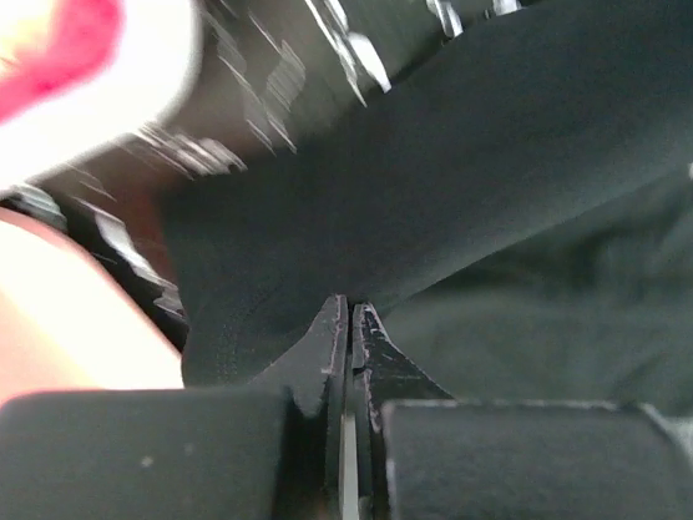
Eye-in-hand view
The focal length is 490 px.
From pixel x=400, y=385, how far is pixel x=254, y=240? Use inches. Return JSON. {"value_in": 8.0}
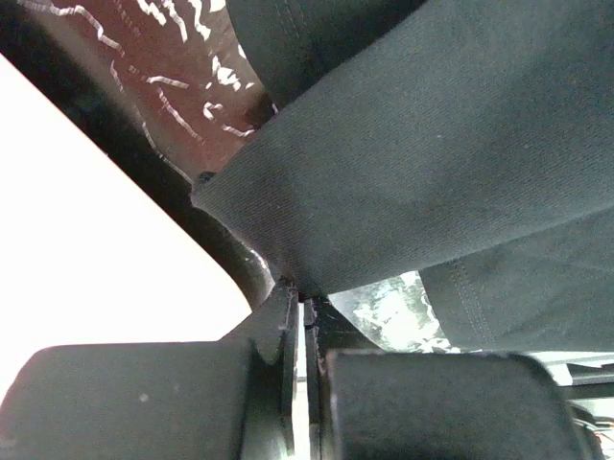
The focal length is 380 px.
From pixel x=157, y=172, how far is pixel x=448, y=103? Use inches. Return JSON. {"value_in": 5.6}
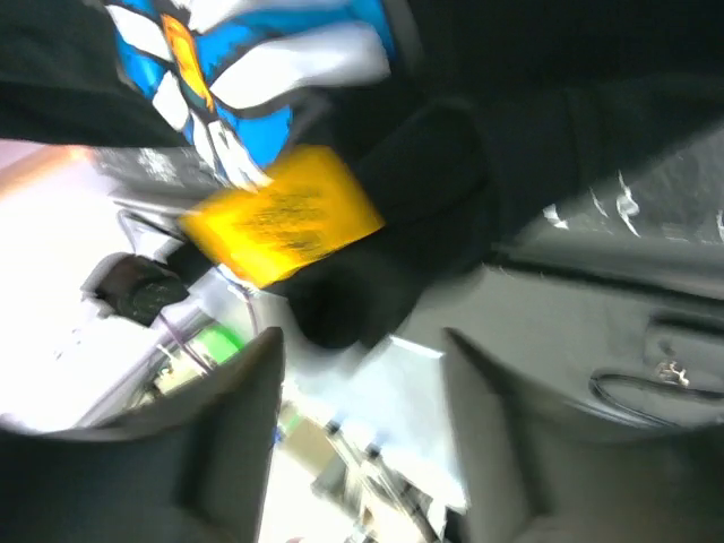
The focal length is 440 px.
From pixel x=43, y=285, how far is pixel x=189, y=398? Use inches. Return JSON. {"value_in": 32.0}
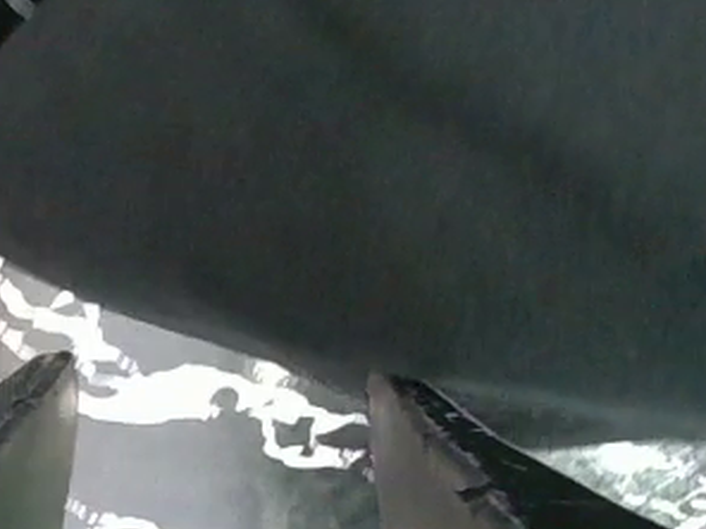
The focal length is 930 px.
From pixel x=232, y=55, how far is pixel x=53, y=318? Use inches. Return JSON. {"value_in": 3.0}
